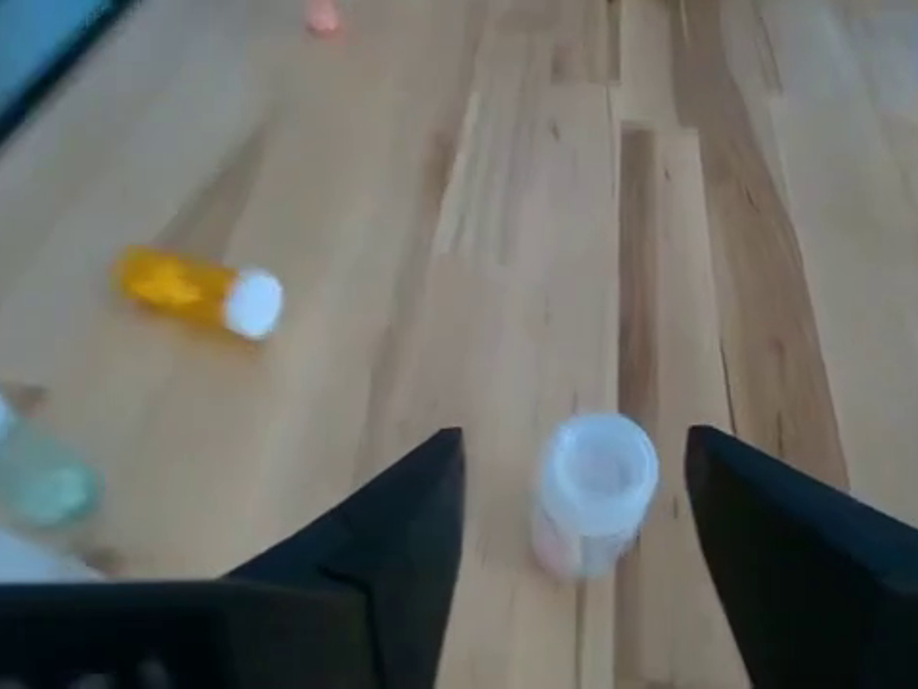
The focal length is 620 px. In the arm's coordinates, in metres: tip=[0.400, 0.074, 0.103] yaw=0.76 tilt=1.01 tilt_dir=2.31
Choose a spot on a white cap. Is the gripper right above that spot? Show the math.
White cap: at (593, 492)
Where the gripper would land: (546, 617)
Gap right in the image ≈ 0.009 m
Gap up in the image ≈ 0.016 m
Image right, in the arm's axes = (cos(yaw), sin(yaw)) = (cos(0.76), sin(0.76)) = (0.725, 0.689)
Image up, in the arm's axes = (-sin(yaw), cos(yaw)) = (-0.689, 0.725)
Move = gap right × image right + gap up × image up = 0.009 × (0.725, 0.689) + 0.016 × (-0.689, 0.725) = (-0.004, 0.018) m
New position = tip + move = (0.400, 0.074) + (-0.004, 0.018) = (0.396, 0.092) m
Distance to move = √((-0.004)² + 0.018²) = 0.018 m
Lined up (within 0.02 m)? 0.018 < 0.02, so yes
